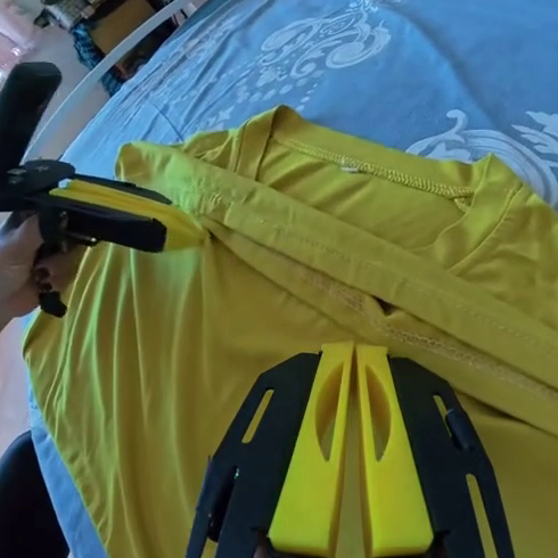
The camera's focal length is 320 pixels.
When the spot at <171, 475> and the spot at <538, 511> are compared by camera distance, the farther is the spot at <171, 475>.
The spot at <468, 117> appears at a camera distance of thirty-four centimetres.
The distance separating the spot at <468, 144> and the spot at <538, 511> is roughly thirty-eight centimetres.
